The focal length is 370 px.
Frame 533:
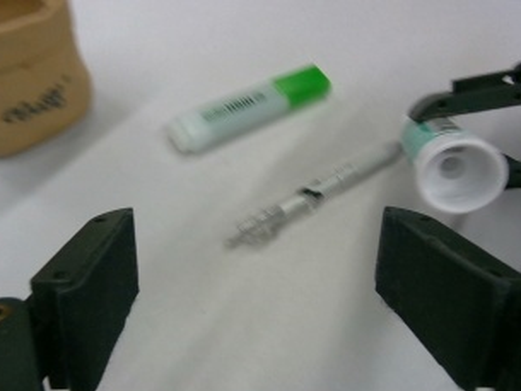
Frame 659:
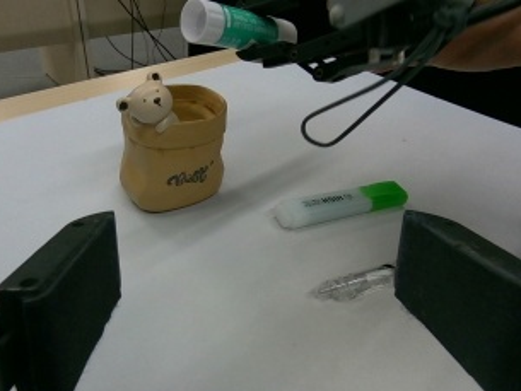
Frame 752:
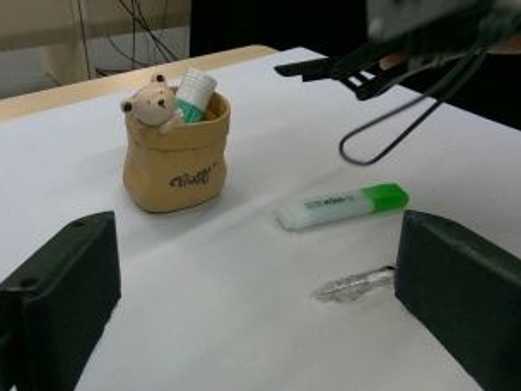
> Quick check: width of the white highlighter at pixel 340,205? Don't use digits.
one inch
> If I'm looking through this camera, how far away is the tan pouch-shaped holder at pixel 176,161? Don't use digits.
ten inches
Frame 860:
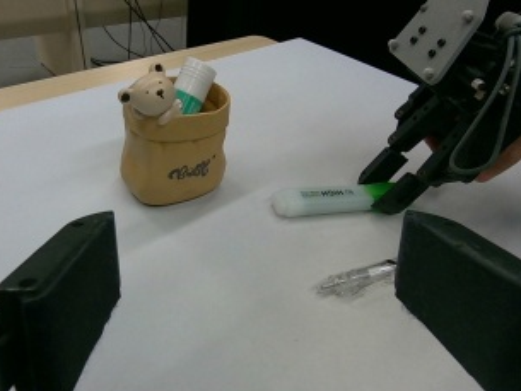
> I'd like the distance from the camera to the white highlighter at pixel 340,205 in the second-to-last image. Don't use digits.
twelve inches
